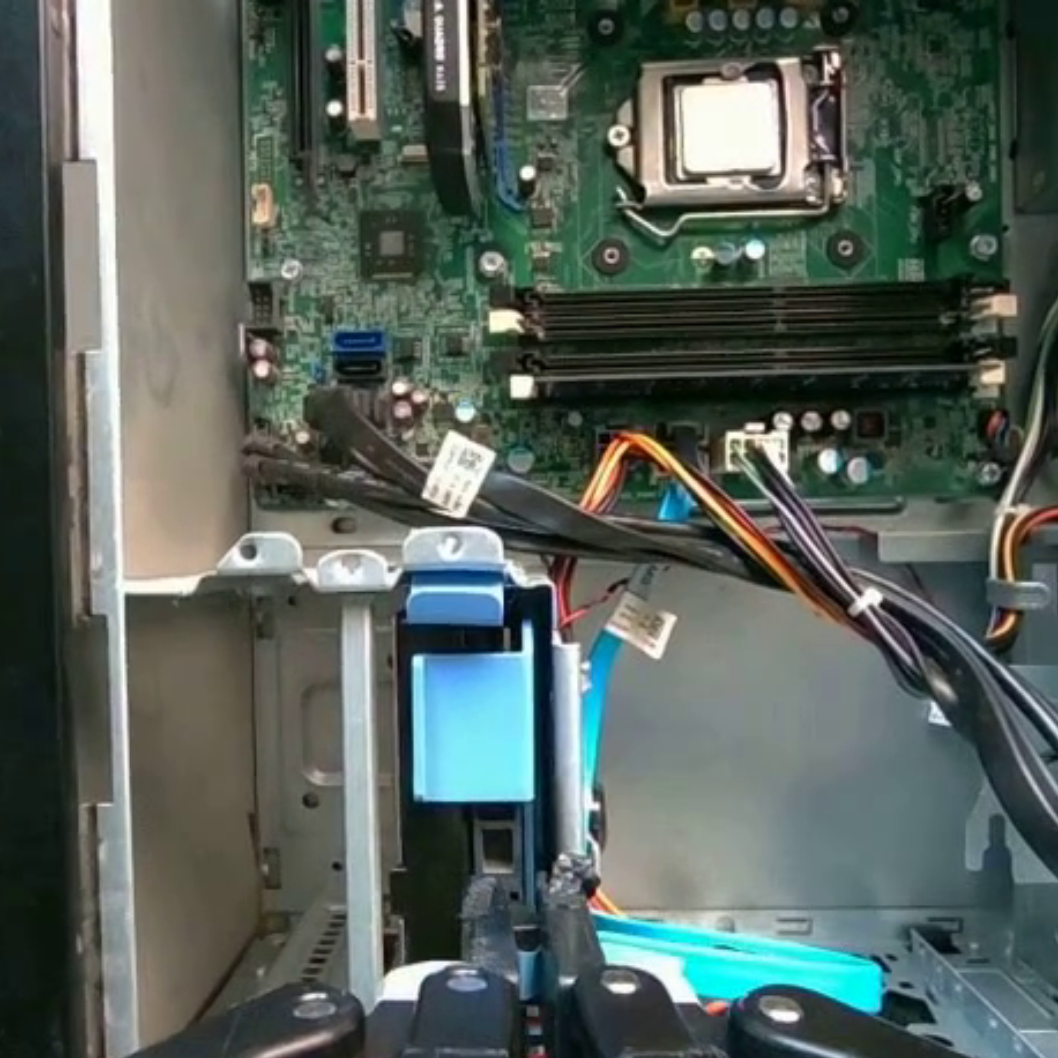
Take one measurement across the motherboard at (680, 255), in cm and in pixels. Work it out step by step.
Actual size ≈ 24.4 cm
Opposite edges: (250, 255), (1003, 255)
Size in pixels = 1003 - 250 = 753 px
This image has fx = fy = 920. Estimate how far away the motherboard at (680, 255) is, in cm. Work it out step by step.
Depth = focal length * actual size / size in pixels = 920 * 24.4 / 753 = 29.8 cm
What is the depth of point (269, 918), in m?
0.310
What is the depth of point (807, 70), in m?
0.290
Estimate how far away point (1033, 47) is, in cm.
28.7
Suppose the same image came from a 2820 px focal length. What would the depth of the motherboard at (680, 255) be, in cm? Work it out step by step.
Depth = focal length * actual size / size in pixels = 2820 * 24.4 / 753 = 91.4 cm
